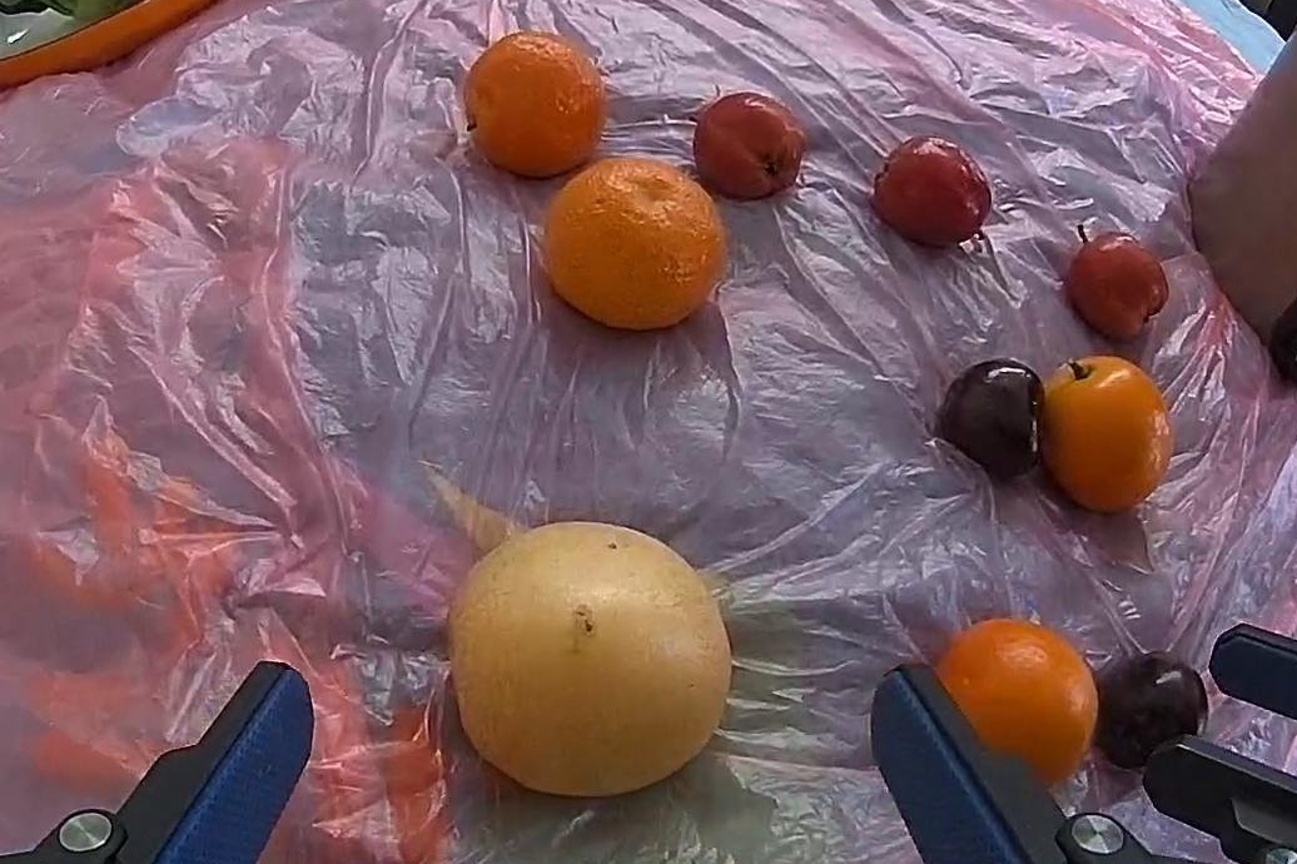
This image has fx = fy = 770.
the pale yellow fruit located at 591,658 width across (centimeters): 4.7
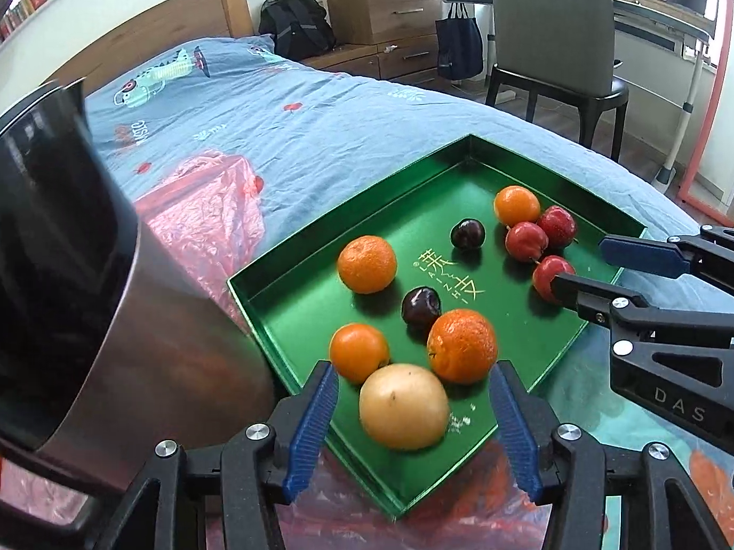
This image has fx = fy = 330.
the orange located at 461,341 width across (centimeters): 4.1
